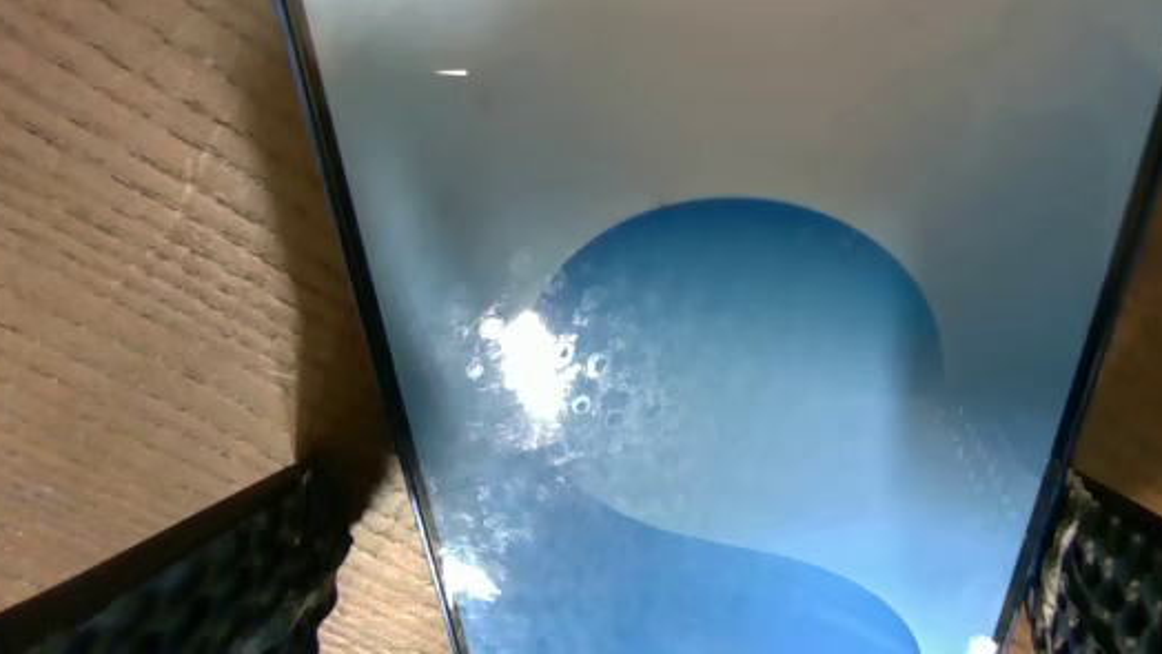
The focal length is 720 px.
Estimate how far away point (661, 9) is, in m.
0.063
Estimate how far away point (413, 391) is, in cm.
8.3
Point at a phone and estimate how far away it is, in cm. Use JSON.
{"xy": [746, 111], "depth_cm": 6.7}
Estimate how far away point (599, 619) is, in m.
0.101
